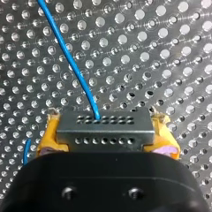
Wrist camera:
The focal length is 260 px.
Along the camera's viewing axis, the connector at pixel <103, 130> is 4.6 in out.
Along the camera's viewing axis, the spot at <168, 27> is 10.0 in out.
Along the camera's viewing axis, the spot at <152, 36> is 10.3 in out.
Along the camera's viewing axis, the spot at <109, 105> is 11.9 in out.
Along the camera's viewing axis, the spot at <176, 28> is 10.0 in out.
